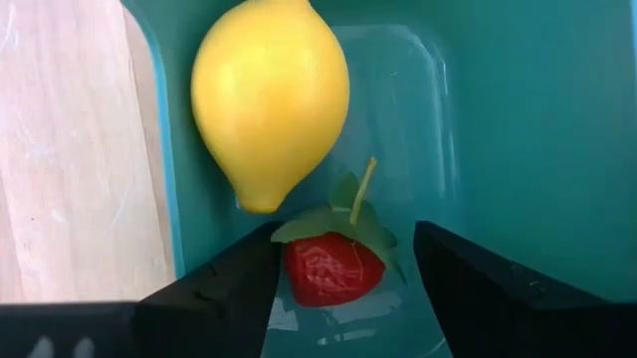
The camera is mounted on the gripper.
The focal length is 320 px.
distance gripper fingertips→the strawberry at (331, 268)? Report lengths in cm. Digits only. 1.8
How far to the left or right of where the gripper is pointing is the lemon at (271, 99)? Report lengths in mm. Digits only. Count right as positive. -23
